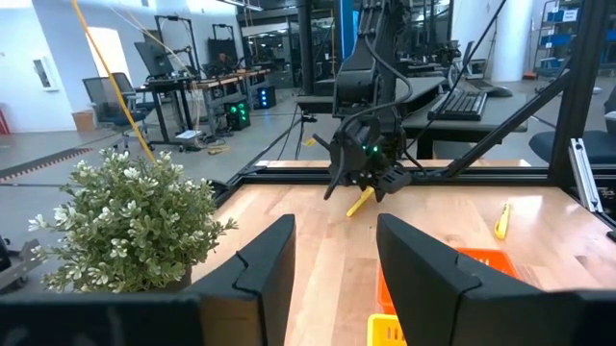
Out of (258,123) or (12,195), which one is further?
(258,123)

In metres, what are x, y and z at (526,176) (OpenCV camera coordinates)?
(0.476, 0.002, 0.681)

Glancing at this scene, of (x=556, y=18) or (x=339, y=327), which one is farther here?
(x=556, y=18)

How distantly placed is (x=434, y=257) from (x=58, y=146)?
5.895m

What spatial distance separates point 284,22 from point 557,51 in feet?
14.034

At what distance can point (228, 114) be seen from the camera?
5076 mm

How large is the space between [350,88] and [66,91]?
6.254 meters

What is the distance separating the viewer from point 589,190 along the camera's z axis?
1.898 ft

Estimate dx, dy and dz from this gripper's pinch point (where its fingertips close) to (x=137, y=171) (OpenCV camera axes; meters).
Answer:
(-0.189, -0.023, 0.210)

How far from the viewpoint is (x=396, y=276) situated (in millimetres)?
89

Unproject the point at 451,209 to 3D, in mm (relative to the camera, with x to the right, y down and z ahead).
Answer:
(277, 66, 609)

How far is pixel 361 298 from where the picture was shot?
412 millimetres

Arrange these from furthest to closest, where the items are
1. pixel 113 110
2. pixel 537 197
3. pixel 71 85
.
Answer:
pixel 71 85, pixel 113 110, pixel 537 197

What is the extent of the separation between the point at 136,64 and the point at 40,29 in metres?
1.410

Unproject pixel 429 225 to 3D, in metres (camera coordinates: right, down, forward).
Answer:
(0.216, 0.090, 0.564)

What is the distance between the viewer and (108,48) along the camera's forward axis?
4.899 metres

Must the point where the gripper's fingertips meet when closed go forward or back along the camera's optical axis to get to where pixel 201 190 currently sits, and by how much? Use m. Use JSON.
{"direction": "forward", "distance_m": 0.240}

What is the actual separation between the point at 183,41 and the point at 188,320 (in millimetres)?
5870

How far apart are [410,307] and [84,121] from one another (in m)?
6.411

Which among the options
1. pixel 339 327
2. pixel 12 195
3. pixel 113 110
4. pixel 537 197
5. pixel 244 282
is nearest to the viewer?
pixel 244 282

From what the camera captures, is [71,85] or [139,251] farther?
[71,85]

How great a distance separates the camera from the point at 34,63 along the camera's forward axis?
490.4cm

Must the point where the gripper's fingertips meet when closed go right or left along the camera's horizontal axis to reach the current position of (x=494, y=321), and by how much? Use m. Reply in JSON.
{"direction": "right", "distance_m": 0.020}

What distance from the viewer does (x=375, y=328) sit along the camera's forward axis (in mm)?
306

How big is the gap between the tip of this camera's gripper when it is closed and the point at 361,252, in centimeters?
41.7

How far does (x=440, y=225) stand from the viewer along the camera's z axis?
0.561 metres

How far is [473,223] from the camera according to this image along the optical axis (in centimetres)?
55.5
